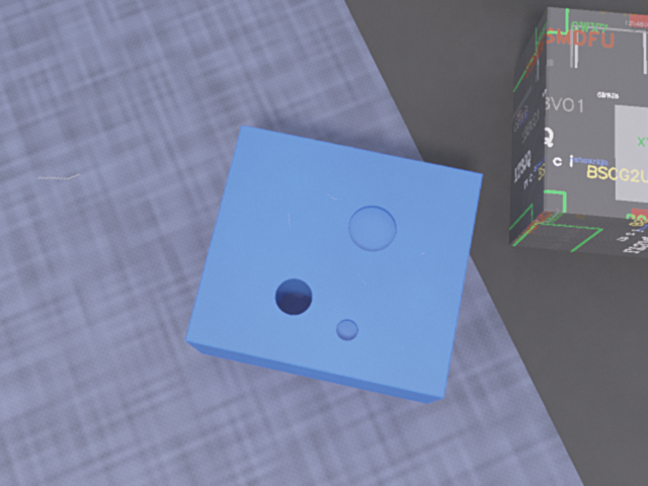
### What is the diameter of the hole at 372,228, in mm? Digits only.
18

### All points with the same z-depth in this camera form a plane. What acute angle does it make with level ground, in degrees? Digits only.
15

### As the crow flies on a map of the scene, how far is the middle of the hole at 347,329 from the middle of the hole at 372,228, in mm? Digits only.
40

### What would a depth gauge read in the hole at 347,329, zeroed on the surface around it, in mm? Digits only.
4

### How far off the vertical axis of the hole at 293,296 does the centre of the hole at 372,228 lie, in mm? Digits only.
40

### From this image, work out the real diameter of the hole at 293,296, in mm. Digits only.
14

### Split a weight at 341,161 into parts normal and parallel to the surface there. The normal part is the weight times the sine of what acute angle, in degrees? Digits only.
90

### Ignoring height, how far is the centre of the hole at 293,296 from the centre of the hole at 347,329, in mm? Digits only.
23

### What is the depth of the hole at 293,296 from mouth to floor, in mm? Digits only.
27

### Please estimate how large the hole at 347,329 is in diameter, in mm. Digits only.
8

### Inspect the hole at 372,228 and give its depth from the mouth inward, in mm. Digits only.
3

